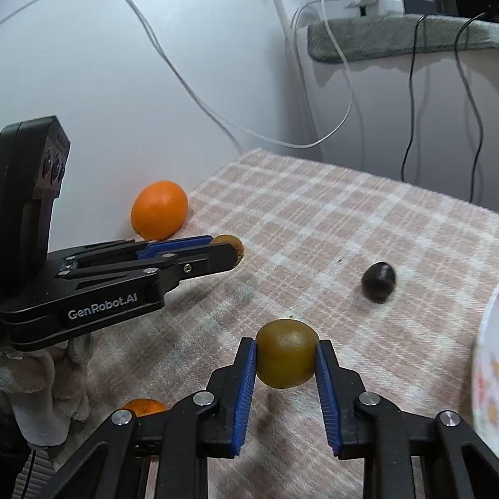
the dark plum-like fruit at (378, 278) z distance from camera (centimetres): 17
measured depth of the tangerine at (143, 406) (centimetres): 13
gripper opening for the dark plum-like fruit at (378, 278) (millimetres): 26
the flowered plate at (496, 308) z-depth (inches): 4
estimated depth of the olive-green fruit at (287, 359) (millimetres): 112
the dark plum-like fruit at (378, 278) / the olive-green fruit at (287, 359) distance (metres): 0.09
